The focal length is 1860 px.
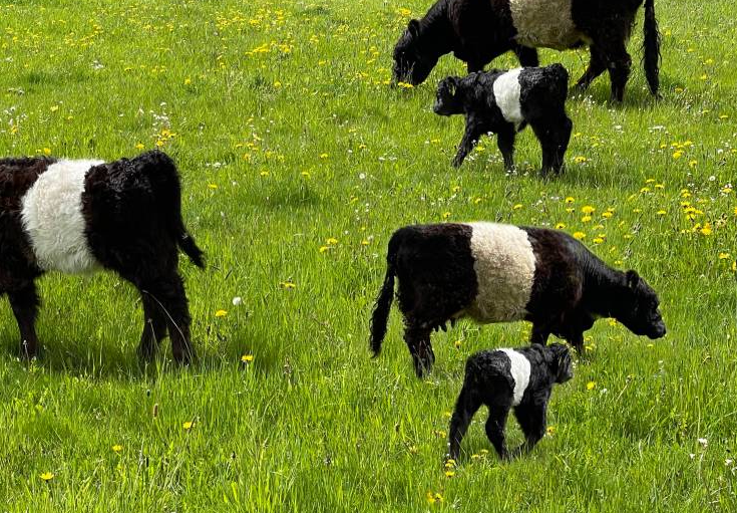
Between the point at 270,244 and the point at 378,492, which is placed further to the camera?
the point at 270,244

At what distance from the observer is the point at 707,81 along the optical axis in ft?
88.6

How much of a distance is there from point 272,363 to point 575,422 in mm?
2430

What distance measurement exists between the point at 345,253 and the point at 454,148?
276 inches

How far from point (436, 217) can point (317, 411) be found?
702 centimetres

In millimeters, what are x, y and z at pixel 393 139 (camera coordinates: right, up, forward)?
(312, 1460, 23105)

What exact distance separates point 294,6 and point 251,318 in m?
29.8

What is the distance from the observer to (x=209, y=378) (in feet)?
35.6

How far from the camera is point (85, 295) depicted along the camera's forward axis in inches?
560

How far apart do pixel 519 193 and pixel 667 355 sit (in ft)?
21.6

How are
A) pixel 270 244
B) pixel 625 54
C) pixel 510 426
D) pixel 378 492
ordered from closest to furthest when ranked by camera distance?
pixel 378 492, pixel 510 426, pixel 270 244, pixel 625 54

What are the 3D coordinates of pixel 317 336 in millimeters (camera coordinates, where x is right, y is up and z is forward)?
(-349, -548, 12677)

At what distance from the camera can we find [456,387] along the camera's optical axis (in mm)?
11186

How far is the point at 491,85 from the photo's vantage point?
20.2 m

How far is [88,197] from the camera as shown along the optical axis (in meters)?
11.8

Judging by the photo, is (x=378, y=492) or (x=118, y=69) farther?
(x=118, y=69)

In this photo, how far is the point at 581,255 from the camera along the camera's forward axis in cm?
1278

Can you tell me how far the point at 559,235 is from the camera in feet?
41.9

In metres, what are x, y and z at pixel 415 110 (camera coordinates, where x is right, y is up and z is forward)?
(0.66, 2.02, 25.83)

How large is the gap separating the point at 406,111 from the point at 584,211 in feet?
29.6

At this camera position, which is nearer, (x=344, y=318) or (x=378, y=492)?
(x=378, y=492)

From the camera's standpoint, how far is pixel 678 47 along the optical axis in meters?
31.9

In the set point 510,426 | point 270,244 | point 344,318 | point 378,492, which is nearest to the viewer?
point 378,492
